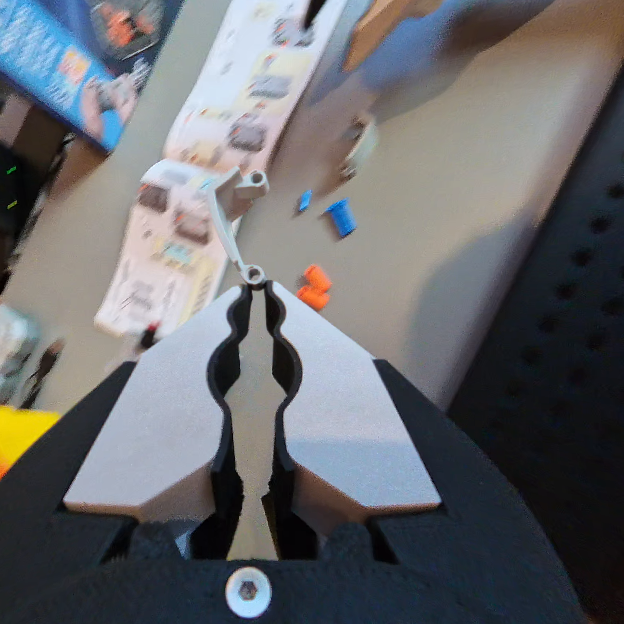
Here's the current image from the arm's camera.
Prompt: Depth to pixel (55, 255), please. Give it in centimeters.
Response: It's about 42.0 centimeters away.

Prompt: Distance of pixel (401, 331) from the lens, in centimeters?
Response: Looks like 29.3 centimeters.

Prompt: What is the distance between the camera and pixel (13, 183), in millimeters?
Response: 458 millimeters.

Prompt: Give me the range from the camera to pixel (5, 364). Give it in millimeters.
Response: 374 millimeters, roughly.

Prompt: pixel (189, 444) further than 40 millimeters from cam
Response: yes

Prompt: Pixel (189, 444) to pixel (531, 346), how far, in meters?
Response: Best guess: 0.234 meters.

